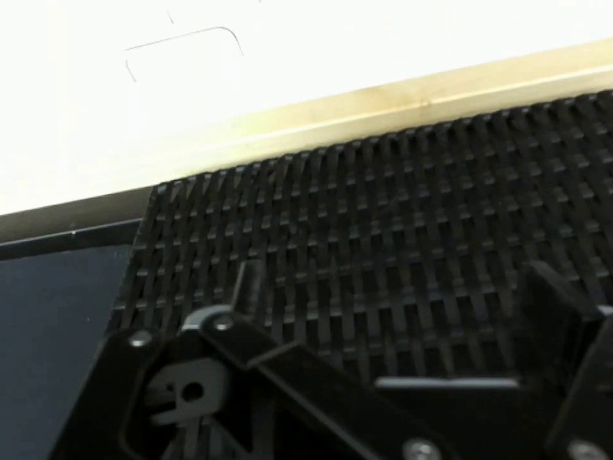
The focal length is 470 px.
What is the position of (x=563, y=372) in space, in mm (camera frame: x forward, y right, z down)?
(135, 74, 41)

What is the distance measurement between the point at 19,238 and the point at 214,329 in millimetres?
341

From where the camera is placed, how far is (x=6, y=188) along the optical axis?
399 mm

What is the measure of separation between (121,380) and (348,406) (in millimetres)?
46

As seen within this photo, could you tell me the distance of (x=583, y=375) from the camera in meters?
0.091

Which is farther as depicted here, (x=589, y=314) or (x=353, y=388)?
(x=589, y=314)

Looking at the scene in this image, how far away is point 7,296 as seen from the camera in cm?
34.1

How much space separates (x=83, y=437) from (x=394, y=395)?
5.8 cm

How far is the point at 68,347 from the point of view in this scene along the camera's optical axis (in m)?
0.295

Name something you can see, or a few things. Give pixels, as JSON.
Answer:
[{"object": "bottom drawer", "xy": [404, 230]}]

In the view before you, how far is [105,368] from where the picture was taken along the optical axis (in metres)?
0.097

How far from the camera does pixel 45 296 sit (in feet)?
1.084

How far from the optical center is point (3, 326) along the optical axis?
1.056 ft

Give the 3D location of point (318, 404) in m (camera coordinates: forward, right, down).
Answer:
(0.082, 0.002, 0.031)

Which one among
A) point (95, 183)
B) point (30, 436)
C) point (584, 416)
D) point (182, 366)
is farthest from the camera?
point (95, 183)

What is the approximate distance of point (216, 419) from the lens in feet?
0.374

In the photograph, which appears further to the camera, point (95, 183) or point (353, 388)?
point (95, 183)

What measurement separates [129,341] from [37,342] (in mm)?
247
